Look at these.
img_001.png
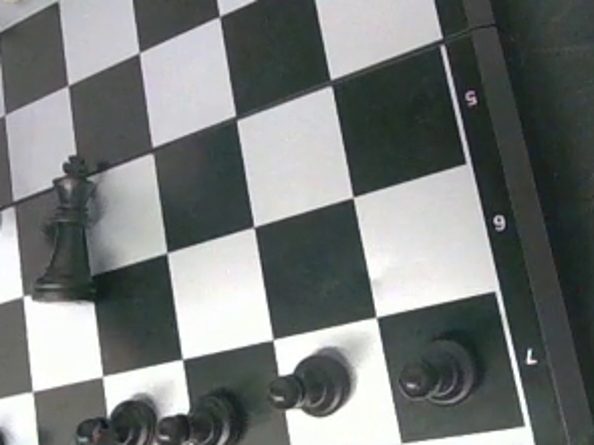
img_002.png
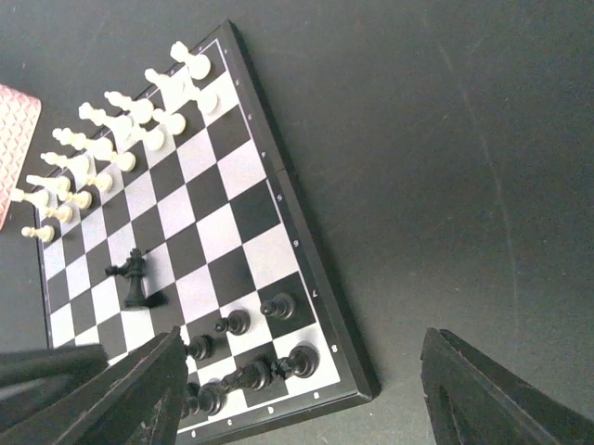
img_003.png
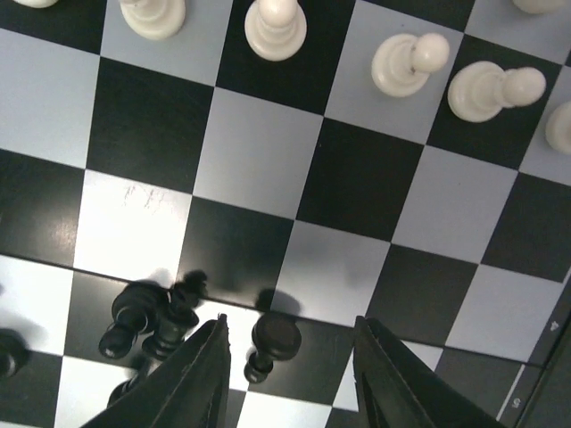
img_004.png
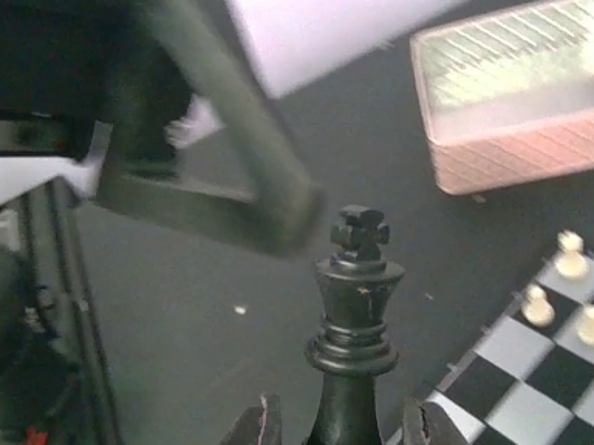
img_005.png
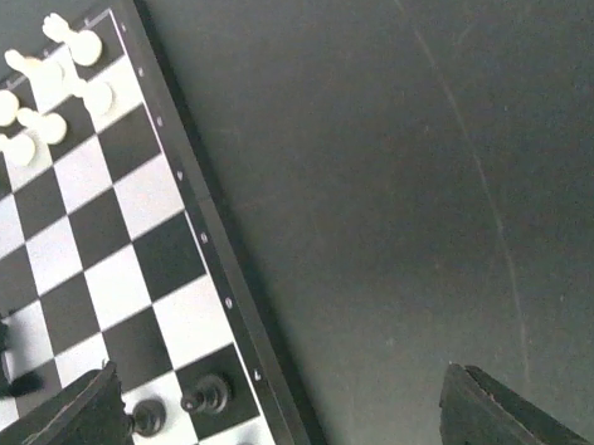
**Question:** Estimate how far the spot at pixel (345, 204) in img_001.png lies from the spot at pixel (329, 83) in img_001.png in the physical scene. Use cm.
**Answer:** 3.3 cm.

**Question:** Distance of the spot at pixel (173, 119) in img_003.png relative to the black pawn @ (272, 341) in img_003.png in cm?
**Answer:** 7.1 cm.

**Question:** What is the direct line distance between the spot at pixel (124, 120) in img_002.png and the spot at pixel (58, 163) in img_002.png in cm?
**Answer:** 7.2 cm.

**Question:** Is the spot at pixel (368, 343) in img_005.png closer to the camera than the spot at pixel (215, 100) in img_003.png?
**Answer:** Nope.

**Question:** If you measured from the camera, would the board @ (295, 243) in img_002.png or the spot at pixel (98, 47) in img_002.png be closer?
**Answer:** The board @ (295, 243) in img_002.png.

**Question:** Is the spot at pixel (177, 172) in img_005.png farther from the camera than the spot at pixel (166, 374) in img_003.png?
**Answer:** Yep.

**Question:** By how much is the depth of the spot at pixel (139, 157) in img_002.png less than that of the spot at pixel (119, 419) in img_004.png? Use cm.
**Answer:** 12.2 cm.

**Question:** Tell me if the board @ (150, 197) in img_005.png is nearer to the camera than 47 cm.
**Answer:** Yep.

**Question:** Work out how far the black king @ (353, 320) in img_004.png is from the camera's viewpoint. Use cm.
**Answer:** 8.0 cm.

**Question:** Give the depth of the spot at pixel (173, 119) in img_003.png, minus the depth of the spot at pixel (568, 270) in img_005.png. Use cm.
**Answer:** -8.4 cm.

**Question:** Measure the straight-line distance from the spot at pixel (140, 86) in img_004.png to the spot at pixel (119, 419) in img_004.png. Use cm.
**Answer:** 33.2 cm.

